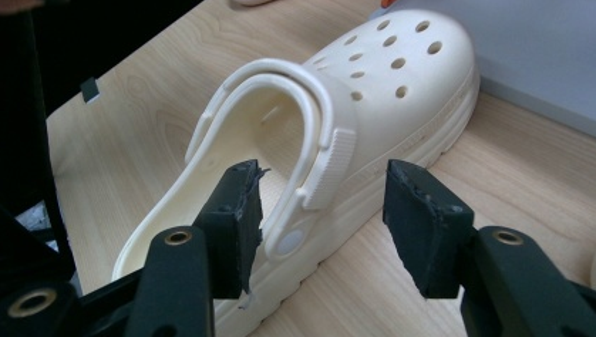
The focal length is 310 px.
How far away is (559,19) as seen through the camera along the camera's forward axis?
8.62 inches

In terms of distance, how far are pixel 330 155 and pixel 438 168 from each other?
0.360 feet

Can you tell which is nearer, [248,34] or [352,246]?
[352,246]

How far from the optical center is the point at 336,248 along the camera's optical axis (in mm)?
187

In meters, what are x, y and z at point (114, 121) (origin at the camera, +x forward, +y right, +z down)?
(0.338, -0.201, -0.052)

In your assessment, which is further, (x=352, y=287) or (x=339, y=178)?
(x=352, y=287)

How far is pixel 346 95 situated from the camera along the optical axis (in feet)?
0.432

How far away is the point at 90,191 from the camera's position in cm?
29.1

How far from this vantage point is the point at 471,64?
6.82 inches

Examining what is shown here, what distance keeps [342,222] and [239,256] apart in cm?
10.8

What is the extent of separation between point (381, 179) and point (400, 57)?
0.068 metres

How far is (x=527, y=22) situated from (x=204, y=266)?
282 mm

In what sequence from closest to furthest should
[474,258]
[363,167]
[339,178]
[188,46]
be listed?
1. [474,258]
2. [339,178]
3. [363,167]
4. [188,46]

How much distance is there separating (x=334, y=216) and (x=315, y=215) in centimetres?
2.3

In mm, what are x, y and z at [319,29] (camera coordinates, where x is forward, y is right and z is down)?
(314, 22, -142)

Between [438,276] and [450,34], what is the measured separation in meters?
0.147

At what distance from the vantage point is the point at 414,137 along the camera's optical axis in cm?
16.7

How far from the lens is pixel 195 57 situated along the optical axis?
0.354 meters

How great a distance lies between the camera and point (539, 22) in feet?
0.732

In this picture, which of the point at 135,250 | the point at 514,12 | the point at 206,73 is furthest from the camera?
the point at 206,73

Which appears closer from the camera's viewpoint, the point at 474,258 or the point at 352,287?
the point at 474,258

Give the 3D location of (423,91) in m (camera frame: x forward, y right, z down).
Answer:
(0.160, 0.065, -0.040)

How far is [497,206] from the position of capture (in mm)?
177
